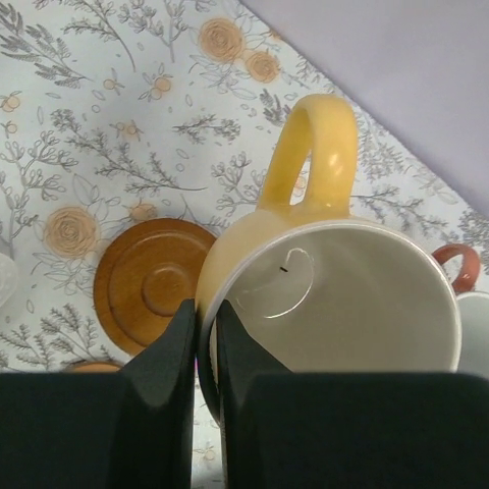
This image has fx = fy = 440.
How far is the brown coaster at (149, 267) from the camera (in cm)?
33.0
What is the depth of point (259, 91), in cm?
37.1
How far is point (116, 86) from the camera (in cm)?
34.7
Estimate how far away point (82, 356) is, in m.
0.323
